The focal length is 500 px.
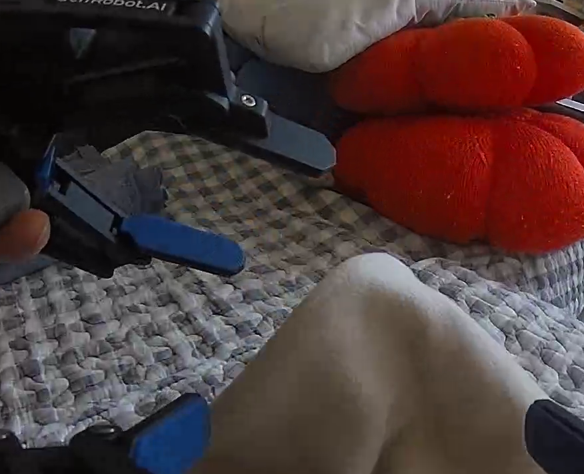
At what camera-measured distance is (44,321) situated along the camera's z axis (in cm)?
33.6

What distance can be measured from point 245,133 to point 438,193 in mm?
318

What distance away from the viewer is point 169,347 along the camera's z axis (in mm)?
317

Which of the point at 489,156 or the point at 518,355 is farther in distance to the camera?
the point at 489,156

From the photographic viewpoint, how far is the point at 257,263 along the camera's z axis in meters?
0.428

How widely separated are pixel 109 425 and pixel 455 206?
0.340m

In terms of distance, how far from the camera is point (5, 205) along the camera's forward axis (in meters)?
0.144

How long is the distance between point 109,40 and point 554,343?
0.339 metres

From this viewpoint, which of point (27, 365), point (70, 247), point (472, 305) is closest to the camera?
point (70, 247)

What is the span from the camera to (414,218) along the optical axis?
46.4cm

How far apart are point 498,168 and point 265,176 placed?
0.257 meters

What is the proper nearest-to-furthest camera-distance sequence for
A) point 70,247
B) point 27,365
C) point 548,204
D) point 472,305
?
point 70,247
point 27,365
point 472,305
point 548,204

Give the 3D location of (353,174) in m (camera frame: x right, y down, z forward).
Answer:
(0.065, -0.069, 0.534)

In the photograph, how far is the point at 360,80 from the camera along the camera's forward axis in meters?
0.526

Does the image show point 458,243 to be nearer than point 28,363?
No

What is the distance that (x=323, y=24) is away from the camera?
0.498 metres

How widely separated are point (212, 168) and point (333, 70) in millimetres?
181

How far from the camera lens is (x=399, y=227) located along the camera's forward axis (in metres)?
0.487

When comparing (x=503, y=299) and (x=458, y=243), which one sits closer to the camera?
(x=503, y=299)

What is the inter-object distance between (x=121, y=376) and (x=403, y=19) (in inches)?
18.26

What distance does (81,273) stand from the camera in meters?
0.398

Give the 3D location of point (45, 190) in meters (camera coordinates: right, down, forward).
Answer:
(-0.094, -0.019, 0.172)

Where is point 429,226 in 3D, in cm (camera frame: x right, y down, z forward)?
(12.9, -1.1, 45.9)
